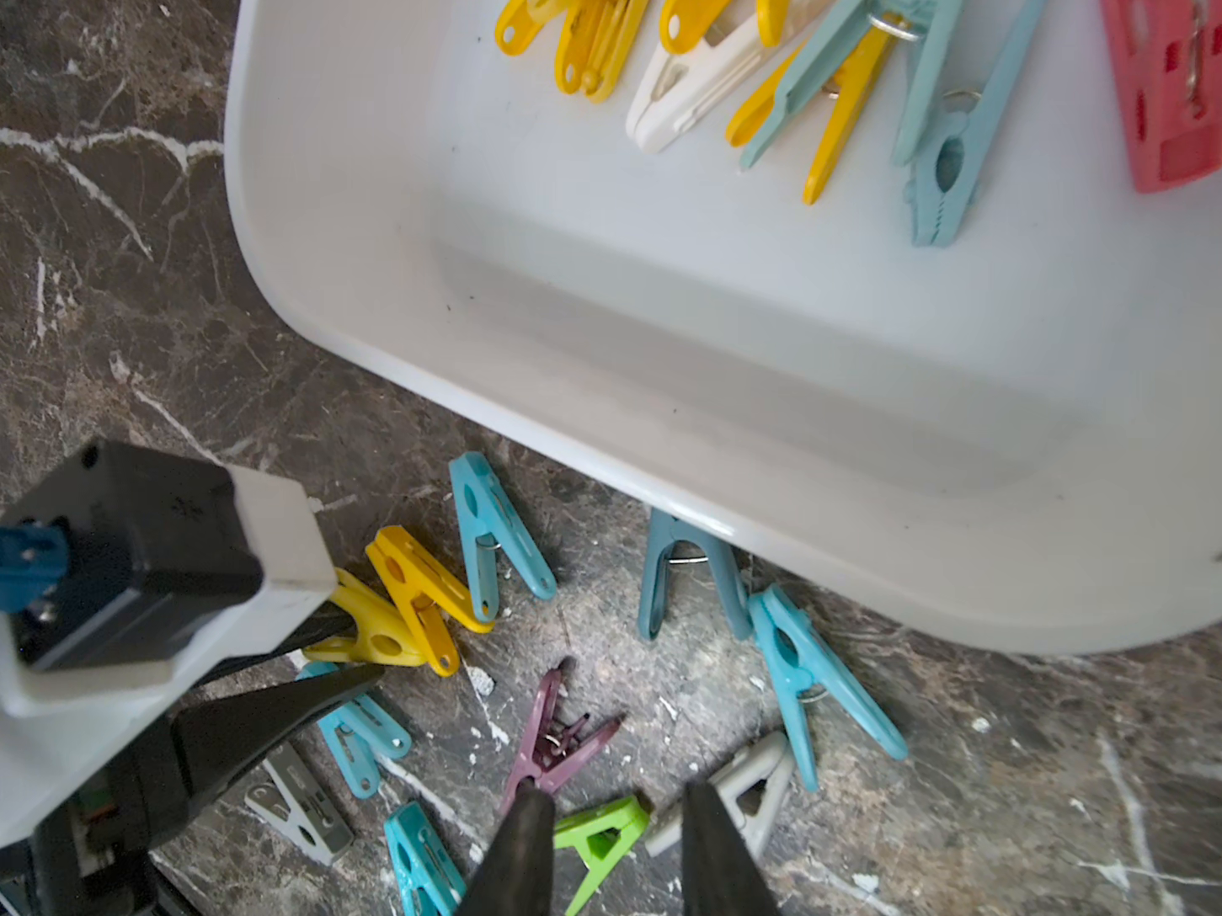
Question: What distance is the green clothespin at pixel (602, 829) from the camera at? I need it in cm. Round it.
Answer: 19 centimeters

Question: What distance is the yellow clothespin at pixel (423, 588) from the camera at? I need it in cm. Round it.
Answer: 21 centimeters

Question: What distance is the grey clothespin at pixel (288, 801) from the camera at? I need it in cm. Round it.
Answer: 25 centimeters

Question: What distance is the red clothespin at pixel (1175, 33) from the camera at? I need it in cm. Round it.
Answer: 11 centimeters

